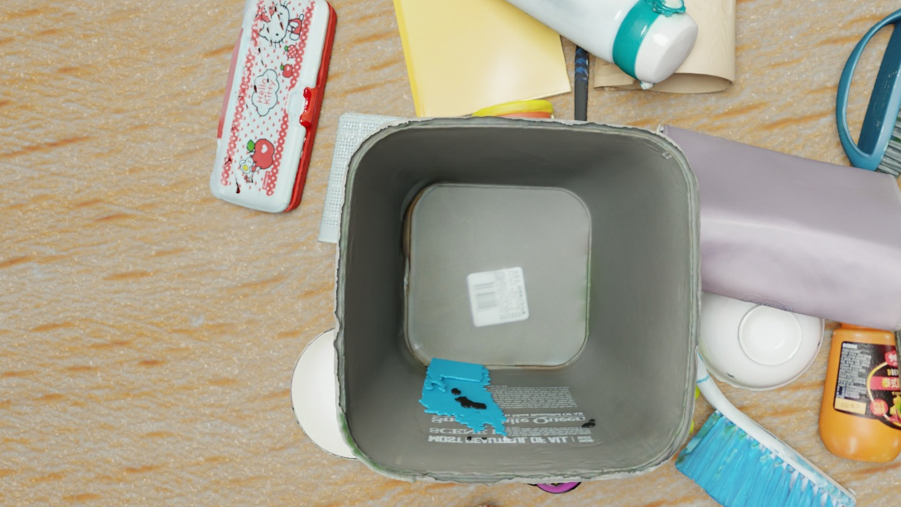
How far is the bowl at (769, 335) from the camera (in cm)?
64.1
